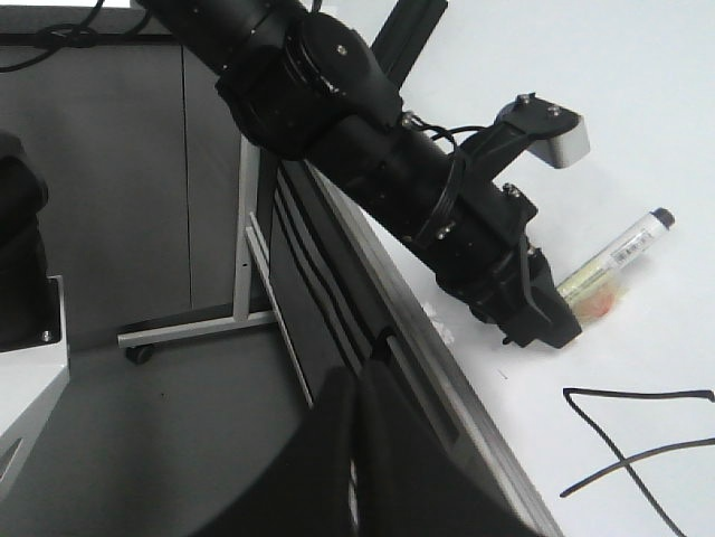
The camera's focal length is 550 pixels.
Operator: So how far away from us is pixel <104, 198> in this picture?
a) 2.697 metres b) 0.649 metres c) 1.678 metres d) 1.044 metres
Robot: d
Operator: In the actual world, pixel <63, 314> is how far from pixel <116, 338>?
a) 2.285 metres b) 1.456 metres c) 0.928 metres
Robot: c
Operator: What distance is there between pixel <678, 282> and pixel <151, 366>?
a) 1.316 metres b) 2.140 metres c) 5.656 metres d) 3.479 metres
Robot: a
Operator: From the camera, how far is pixel <73, 95>?
a) 0.200 metres b) 1.860 metres c) 0.420 metres d) 0.884 metres
Robot: d
Operator: If I'm looking through this camera, how far away is pixel <513, 364>?
a) 0.379 metres b) 0.691 metres
Robot: a
Operator: i need the depth for pixel <151, 366>
a) 0.670 metres b) 1.405 metres c) 0.463 metres d) 0.970 metres
Robot: b
Operator: Is pixel <63, 314> more than 0.3 metres from where the picture was taken?
a) Yes b) No
Robot: a
Operator: In this picture, how far from the camera is pixel <678, 282>?
a) 0.504 metres b) 0.346 metres
Robot: b
